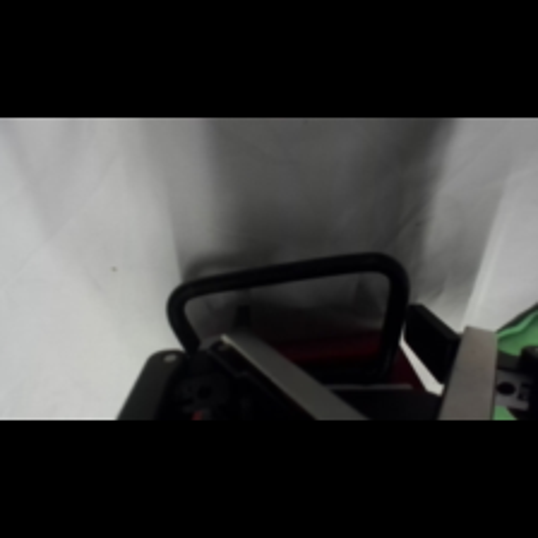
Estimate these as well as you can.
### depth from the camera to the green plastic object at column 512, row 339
~166 millimetres

